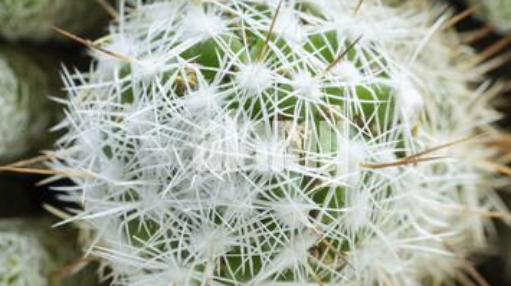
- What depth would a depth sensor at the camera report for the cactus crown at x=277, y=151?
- approx. 13.2 cm
